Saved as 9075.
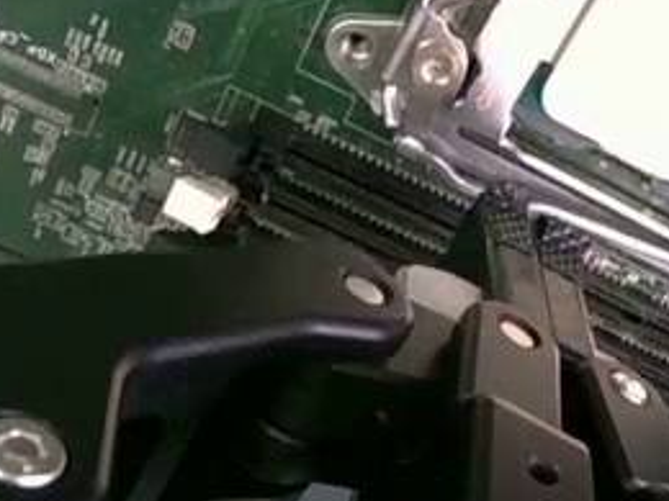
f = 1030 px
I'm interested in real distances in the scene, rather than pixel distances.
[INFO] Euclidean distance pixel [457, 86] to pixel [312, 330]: 0.071 metres.
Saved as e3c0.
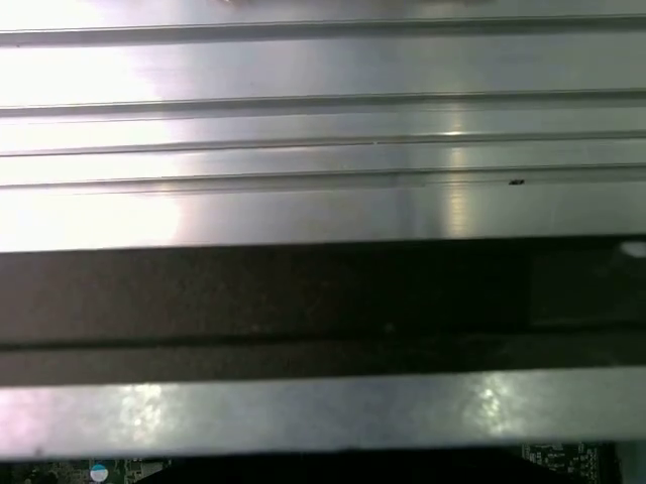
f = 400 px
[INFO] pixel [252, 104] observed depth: 0.214 metres.
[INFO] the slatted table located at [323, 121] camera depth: 0.216 metres.
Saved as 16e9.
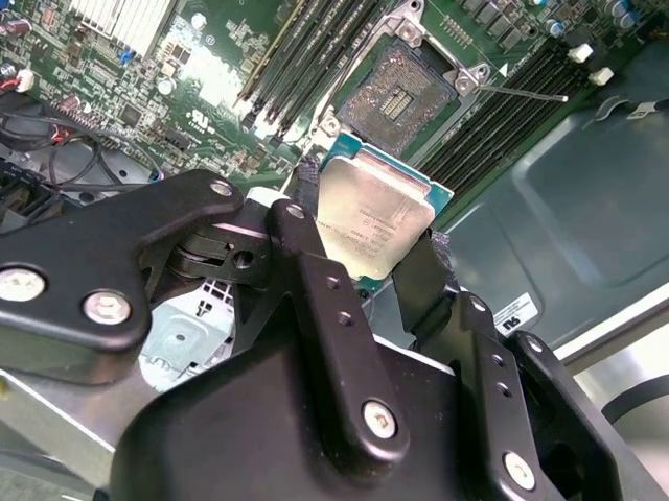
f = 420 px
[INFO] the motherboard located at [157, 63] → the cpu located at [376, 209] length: 0.191 metres.
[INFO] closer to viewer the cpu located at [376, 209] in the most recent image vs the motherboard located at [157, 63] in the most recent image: The cpu.
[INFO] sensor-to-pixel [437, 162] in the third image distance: 0.280 metres.
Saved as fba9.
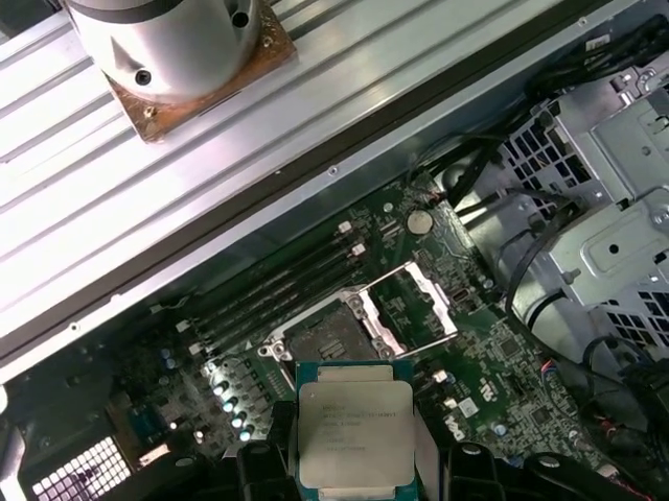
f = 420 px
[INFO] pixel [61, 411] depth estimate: 0.235 metres.
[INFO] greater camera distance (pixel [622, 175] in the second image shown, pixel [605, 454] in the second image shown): Pixel [622, 175] in the second image shown.
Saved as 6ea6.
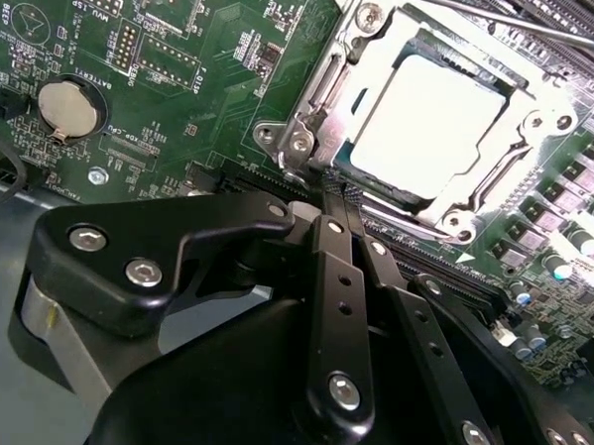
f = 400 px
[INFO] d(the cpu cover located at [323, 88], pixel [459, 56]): 0.045 metres.
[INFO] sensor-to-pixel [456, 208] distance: 0.155 metres.
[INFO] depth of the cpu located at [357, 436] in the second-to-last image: 0.149 metres.
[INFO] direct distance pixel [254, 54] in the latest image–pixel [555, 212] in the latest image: 0.133 metres.
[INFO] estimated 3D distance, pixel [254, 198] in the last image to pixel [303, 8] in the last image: 0.065 metres.
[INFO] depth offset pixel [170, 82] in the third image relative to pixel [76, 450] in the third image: 0.199 metres.
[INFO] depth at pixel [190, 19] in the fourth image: 0.291 metres.
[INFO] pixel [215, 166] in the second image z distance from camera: 0.218 metres.
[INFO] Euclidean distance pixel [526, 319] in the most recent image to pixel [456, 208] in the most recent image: 0.082 metres.
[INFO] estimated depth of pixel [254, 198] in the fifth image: 0.111 metres.
